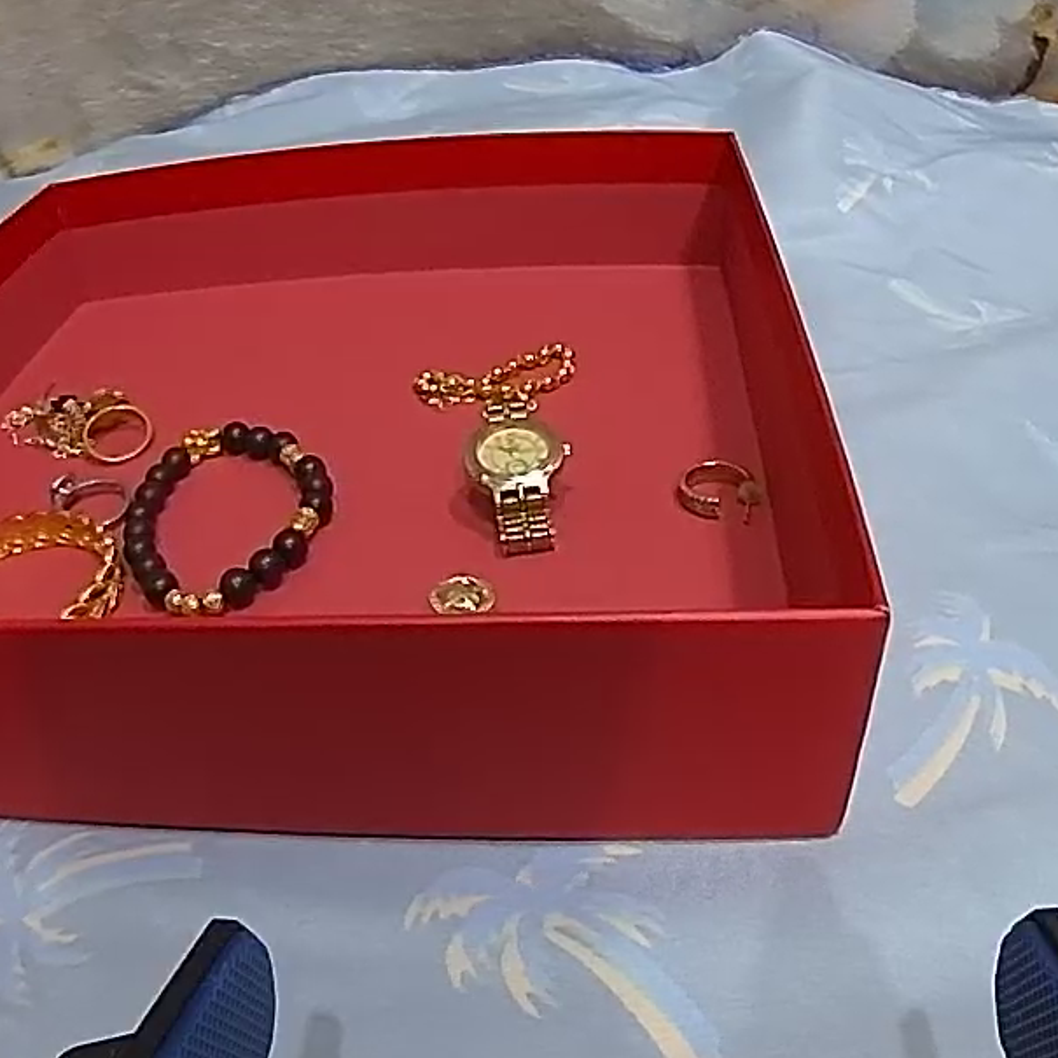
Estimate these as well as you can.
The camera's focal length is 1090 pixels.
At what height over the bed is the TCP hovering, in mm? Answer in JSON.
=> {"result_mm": 30}
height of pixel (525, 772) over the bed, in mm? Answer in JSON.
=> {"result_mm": 18}
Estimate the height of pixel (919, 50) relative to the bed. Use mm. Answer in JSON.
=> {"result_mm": 54}
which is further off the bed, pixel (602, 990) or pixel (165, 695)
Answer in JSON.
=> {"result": "pixel (165, 695)"}
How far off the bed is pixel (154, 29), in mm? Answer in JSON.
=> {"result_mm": 78}
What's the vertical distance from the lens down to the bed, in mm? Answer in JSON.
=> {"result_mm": 144}
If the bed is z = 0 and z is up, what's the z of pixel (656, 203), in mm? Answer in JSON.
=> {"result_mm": 27}
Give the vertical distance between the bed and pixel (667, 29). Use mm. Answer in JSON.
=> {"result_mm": 57}
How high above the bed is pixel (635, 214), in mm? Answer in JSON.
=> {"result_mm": 23}
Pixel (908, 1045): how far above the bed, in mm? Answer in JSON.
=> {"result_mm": 0}
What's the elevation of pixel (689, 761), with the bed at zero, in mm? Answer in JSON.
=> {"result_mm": 19}
